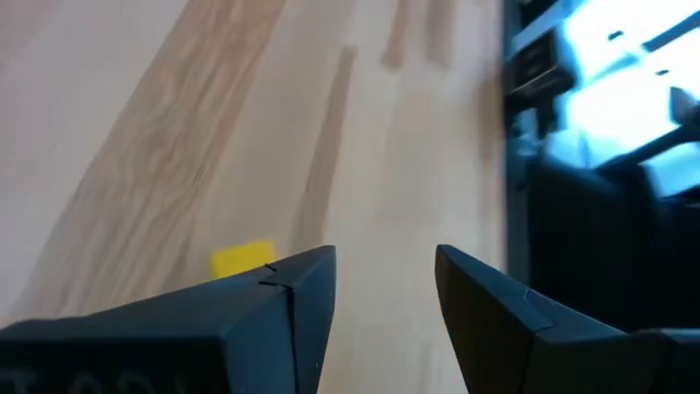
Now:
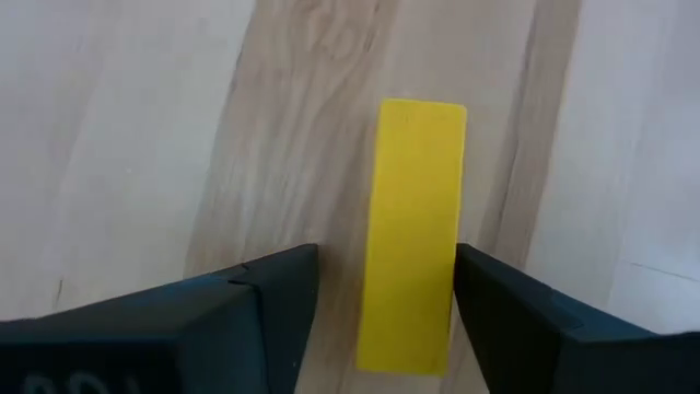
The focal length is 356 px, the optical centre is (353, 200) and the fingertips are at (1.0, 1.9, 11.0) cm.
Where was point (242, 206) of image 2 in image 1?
[70, 292]
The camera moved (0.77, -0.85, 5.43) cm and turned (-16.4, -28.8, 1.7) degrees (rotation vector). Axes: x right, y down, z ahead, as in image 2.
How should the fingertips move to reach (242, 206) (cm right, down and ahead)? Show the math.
Match in image 1: (70, 292)
Lens distortion: small
With the camera's turn undone = (70, 292) rotated by (16.4, 28.8, -1.7) degrees = (297, 183)
Shift in x = 297 - 242 = 55 px
Pixels from centre = 297 - 353 = -56 px
Depth = (focal length · move right - pixels from centre · move ahead) / shift = (356 · 0.77 - (-56) · 5.43) / 55 = (274.12 - (-304.08)) / 55 = 578.2 / 55 = 10.5 cm
Right of the camera = (x - centre x) · depth / focal length = (242 - 353) · 10.5 / 356 = -3.3 cm
Down from the camera = (y - centre y) · depth / focal length = (206 - 200) · 10.5 / 356 = 0.2 cm
Offset = (right, down, depth) - fingertips = (-3.3, 0.2, 10.5) - (1.0, 1.9, 11.0) = (-4.3, -1.7, -0.5) cm
Between the fingers? no
